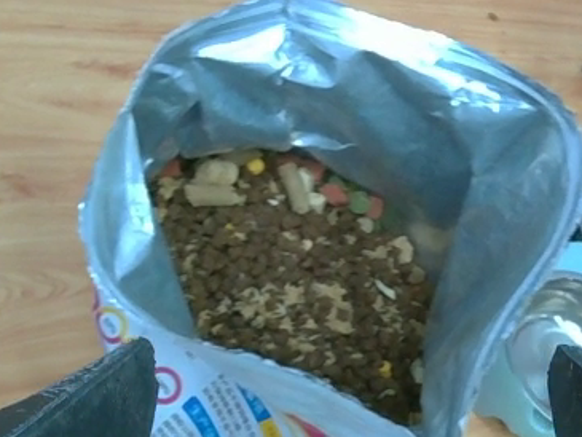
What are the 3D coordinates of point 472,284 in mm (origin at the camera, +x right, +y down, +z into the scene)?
(88, 32, 325)

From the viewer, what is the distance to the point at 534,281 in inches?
9.71

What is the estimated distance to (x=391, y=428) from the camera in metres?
0.21

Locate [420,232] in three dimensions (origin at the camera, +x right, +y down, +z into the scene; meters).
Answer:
(0.078, 0.008, 0.410)

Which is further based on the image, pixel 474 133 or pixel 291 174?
pixel 291 174

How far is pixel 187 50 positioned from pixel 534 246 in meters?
0.16

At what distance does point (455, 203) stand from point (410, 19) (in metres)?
0.40

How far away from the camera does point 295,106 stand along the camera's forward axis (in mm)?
331

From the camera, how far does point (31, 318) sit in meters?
0.48

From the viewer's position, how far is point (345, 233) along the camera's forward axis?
15.68 inches

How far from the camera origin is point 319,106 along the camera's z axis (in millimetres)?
324

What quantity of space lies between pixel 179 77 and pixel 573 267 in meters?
0.40

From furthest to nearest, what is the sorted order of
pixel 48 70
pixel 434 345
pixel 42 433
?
1. pixel 48 70
2. pixel 434 345
3. pixel 42 433

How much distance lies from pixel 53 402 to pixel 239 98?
225 millimetres

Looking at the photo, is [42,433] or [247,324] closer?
[42,433]

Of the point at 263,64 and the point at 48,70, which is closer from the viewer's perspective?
the point at 263,64

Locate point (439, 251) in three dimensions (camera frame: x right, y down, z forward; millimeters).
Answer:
(89, 20, 404)

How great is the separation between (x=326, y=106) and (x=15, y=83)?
13.36 inches

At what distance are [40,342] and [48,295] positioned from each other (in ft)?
0.11

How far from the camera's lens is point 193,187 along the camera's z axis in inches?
14.40

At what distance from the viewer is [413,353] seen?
1.260ft

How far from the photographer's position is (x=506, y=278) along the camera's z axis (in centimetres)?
27.5

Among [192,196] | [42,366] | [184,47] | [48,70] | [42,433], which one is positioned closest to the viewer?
[42,433]
